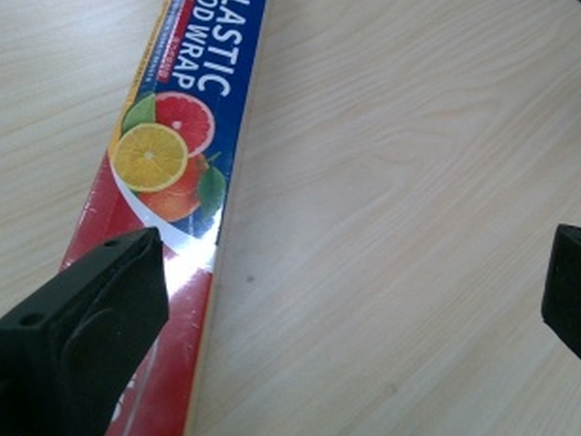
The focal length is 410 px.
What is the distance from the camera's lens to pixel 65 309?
6.3cm

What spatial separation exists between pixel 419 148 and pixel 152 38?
0.540 feet

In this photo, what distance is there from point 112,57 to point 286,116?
4.36 inches

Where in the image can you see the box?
(173,167)

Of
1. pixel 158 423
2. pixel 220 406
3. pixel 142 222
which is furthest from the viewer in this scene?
pixel 220 406

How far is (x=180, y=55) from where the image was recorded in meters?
0.188

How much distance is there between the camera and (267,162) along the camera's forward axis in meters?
0.237

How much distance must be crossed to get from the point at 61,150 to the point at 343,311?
0.168m

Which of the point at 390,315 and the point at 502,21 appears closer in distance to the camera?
the point at 390,315

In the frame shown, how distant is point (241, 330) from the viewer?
0.193 m

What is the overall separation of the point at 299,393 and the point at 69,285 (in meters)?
0.140

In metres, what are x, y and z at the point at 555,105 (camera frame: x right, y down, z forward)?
(0.202, -0.086, 0.300)

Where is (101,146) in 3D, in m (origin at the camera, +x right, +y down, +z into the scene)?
(-0.101, -0.038, 0.226)

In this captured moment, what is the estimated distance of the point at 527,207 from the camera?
0.252 metres

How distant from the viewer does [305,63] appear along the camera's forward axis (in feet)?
0.905

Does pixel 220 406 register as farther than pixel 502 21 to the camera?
No

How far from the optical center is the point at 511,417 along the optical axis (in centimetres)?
19.3

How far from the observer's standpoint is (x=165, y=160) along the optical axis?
0.165 metres
